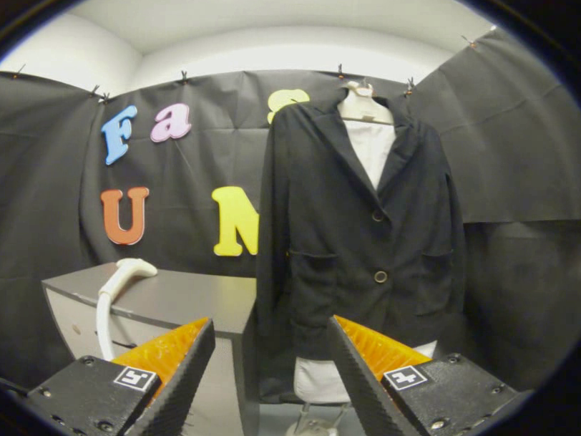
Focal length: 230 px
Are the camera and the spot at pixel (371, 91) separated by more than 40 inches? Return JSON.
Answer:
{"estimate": false}
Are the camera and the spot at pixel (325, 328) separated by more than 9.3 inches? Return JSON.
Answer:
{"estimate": true}
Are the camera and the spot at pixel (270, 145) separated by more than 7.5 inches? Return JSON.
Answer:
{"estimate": true}
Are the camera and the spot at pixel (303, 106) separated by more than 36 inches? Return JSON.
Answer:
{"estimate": false}
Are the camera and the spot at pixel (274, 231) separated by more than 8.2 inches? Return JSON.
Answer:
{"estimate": true}
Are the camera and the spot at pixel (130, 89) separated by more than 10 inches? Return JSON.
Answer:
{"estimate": true}
